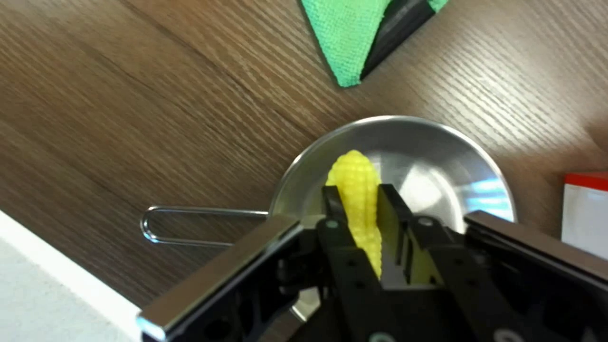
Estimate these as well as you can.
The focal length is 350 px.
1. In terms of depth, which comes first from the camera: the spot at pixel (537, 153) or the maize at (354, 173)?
The maize at (354, 173).
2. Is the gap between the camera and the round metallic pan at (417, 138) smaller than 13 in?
yep
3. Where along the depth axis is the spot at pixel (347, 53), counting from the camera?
Looks like 18.8 cm.
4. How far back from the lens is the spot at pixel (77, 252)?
Maybe 22.6 cm.
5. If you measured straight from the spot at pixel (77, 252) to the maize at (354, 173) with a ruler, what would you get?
Best guess: 18.7 cm.
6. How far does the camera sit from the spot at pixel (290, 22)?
About 19.9 cm.
